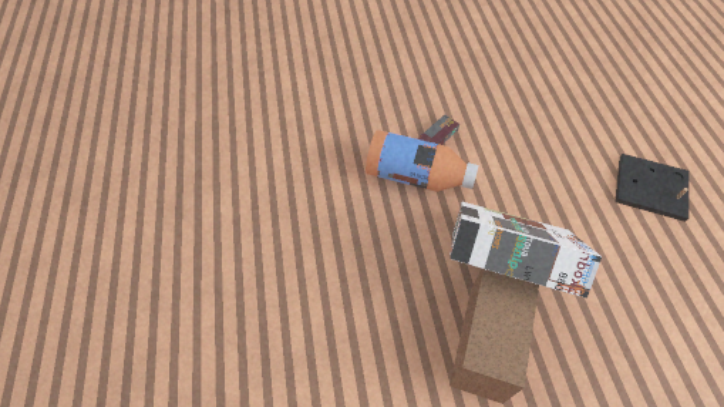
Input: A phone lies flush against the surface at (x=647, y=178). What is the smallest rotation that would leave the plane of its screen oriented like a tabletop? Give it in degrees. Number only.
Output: 1
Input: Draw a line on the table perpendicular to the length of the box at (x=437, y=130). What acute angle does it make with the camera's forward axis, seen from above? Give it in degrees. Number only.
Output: 47
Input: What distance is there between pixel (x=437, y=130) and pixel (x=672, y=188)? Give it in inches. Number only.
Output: 12
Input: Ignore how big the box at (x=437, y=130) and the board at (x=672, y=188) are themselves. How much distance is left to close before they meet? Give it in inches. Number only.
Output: 8
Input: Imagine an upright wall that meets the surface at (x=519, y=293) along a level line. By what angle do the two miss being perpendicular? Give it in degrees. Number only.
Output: 0
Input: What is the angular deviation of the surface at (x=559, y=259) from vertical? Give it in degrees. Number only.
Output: 48
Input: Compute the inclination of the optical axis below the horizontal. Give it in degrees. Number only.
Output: 57
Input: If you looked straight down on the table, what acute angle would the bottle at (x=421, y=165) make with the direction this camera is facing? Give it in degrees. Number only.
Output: 73
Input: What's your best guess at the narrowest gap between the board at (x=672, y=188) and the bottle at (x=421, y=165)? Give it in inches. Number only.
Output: 7
